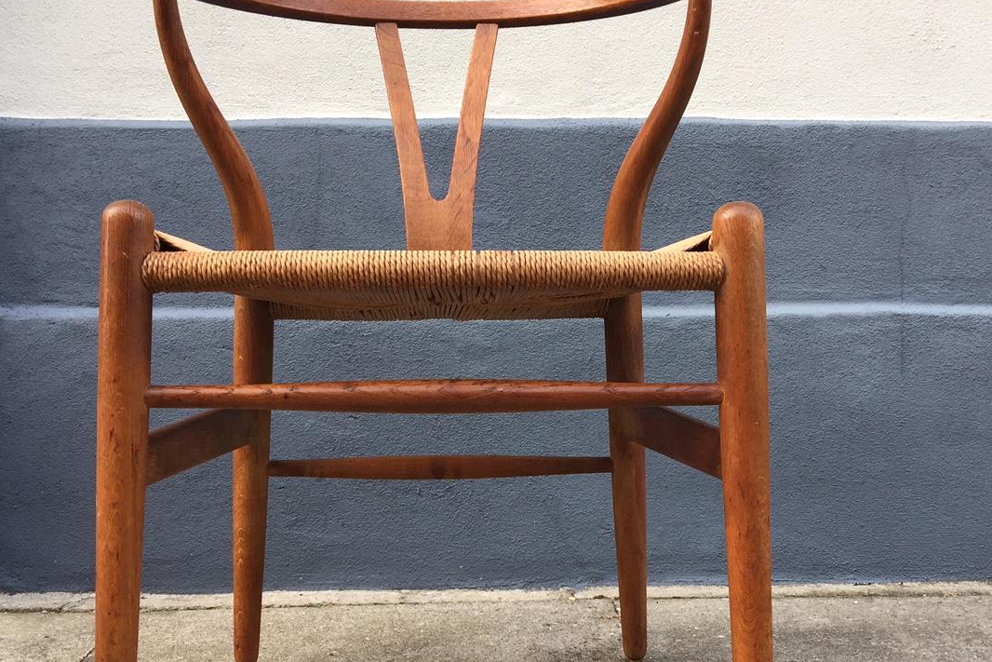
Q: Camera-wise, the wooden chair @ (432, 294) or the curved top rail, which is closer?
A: wooden chair
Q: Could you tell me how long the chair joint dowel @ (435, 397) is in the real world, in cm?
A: 42.7
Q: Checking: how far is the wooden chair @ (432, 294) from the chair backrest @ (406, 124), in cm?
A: 29.9
